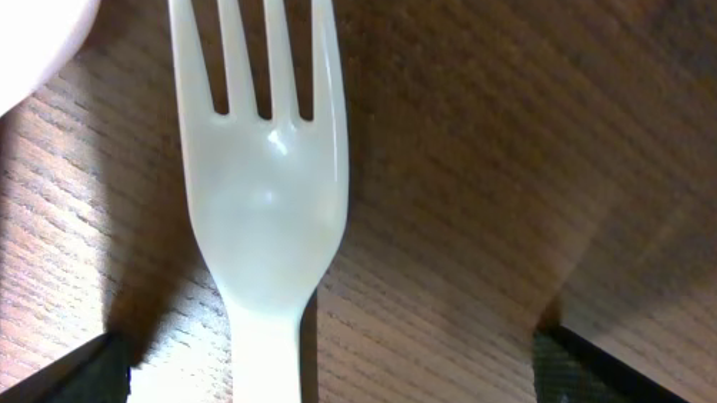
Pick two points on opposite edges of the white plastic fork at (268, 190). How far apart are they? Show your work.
Real size ≈ 2.7 cm
Edge pixels: (189, 198), (347, 183)
Size in pixels = √((347 - 189)² + (198 - 183)²) = 159 px
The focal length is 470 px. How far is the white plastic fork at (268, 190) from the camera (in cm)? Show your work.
Distance = focal length · real size / size in pixels = 470 · 2.7 / 159 = 8.0 cm
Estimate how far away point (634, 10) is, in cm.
6.4
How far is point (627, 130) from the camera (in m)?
0.073
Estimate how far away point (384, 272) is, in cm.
8.8
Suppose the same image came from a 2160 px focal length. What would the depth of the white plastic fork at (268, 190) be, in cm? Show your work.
Distance = focal length · real size / size in pixels = 2160 · 2.7 / 159 = 36.7 cm
